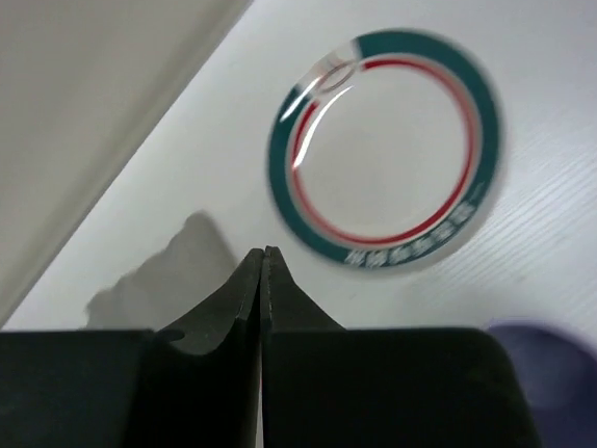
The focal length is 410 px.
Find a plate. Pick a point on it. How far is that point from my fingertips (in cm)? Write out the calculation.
Where the fingertips would meet: at (265, 256), depth ≈ 14.9 cm
Plate: at (385, 146), depth ≈ 34.4 cm
Forward = object depth − fingertip depth = 34.4 − 14.9 = 19.5 cm
Right of the fingertips ≈ 9.3 cm
Down from the fingertips ≈ -6.7 cm
Total distance = √(forward² + right² + down²) = √(19.5² + 9.3² + (-6.7)²) = 22.6 cm
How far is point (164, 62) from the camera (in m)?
0.47
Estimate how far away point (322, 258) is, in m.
0.36
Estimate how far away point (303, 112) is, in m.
0.39
